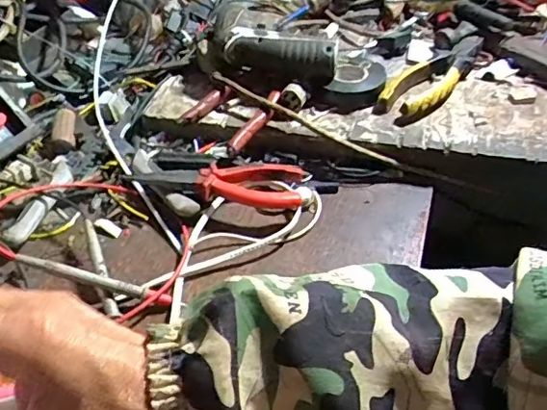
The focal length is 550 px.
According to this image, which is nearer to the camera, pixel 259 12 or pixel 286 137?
pixel 286 137

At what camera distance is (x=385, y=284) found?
33.1 centimetres

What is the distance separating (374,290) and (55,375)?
0.583 feet

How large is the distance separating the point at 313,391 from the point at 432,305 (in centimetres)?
8.8

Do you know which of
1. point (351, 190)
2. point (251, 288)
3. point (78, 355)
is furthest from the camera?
point (351, 190)

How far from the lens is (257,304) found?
11.27 inches

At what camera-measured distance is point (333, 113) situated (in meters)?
0.538

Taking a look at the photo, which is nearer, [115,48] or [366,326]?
[366,326]

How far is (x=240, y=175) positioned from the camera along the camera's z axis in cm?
48.2

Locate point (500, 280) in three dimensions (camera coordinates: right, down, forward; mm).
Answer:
(141, 47, 340)

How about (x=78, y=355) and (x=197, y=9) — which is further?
(x=197, y=9)

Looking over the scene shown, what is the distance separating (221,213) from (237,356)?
8.58 inches

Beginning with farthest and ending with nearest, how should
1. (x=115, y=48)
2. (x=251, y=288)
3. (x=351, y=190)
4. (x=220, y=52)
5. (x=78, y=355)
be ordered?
(x=115, y=48) → (x=220, y=52) → (x=351, y=190) → (x=251, y=288) → (x=78, y=355)

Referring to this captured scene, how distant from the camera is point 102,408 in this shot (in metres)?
0.254

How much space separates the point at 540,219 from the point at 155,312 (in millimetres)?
348

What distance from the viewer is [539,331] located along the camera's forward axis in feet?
0.975

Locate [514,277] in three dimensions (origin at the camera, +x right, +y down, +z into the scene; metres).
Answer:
(0.149, 0.045, 0.340)

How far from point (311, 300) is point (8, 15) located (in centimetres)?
52.4

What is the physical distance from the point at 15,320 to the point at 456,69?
47.0 centimetres

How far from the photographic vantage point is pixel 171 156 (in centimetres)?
51.1

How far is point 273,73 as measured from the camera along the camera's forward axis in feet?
1.857

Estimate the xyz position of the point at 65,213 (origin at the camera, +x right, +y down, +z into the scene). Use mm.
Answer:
(-183, 7, 481)

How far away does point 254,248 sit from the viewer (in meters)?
0.441
